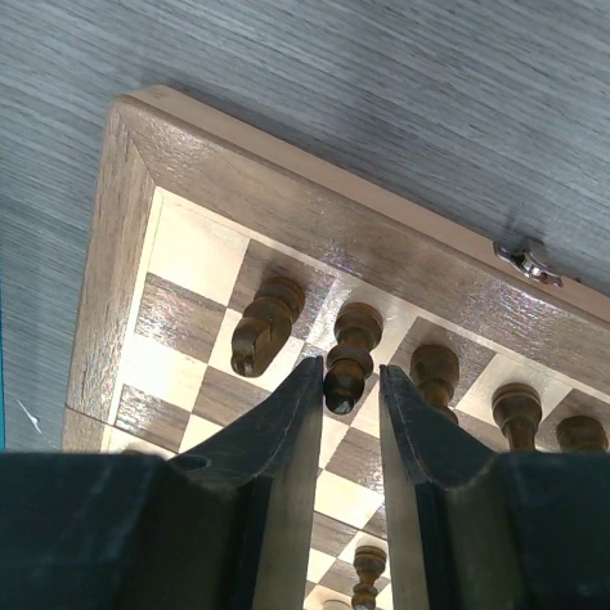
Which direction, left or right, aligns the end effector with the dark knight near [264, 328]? left
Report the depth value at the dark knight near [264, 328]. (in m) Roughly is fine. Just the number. 0.15
